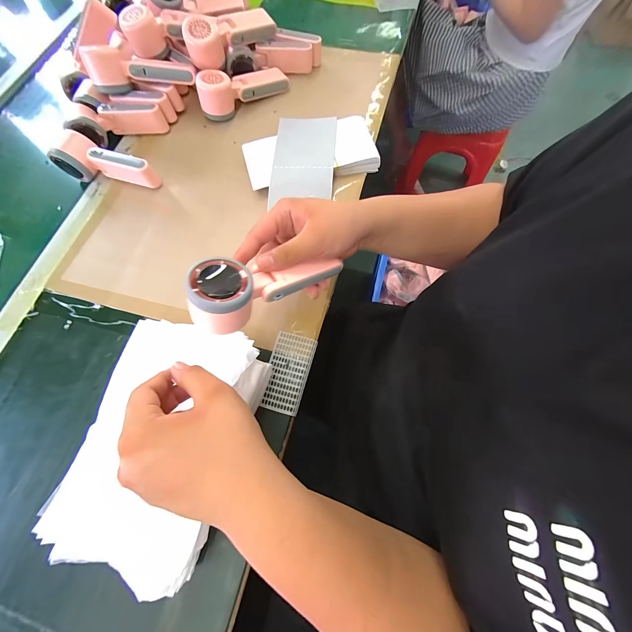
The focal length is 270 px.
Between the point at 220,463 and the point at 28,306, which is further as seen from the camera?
the point at 28,306

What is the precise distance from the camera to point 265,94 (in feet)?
1.648

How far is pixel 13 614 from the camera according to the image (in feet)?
0.903

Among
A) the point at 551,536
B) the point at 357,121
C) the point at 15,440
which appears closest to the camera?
the point at 551,536

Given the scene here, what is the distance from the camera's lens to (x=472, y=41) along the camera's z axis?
2.436 feet

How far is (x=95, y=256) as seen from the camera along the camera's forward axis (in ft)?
1.337

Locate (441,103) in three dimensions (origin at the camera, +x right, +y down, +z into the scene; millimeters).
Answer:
(389, -659, 847)

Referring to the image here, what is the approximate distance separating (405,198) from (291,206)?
0.489 ft

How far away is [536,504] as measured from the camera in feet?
0.555

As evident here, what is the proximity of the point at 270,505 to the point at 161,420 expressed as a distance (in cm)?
9.3

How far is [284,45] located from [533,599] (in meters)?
0.768

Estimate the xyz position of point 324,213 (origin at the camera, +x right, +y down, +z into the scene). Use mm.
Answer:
(9, -106, 280)

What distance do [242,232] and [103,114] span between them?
32.1 centimetres

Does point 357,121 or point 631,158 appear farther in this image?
point 357,121

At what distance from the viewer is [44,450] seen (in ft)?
1.070

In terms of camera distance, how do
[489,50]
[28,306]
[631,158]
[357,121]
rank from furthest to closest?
1. [489,50]
2. [357,121]
3. [28,306]
4. [631,158]

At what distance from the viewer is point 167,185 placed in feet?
1.483

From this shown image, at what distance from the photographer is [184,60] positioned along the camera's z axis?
502 millimetres

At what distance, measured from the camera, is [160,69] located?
1.469ft

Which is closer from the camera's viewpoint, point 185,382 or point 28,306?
point 185,382

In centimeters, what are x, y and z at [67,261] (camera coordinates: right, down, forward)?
(-37.2, -8.2, 40.8)

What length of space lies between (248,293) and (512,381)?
0.227 meters

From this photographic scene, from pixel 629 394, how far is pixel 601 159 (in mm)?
172
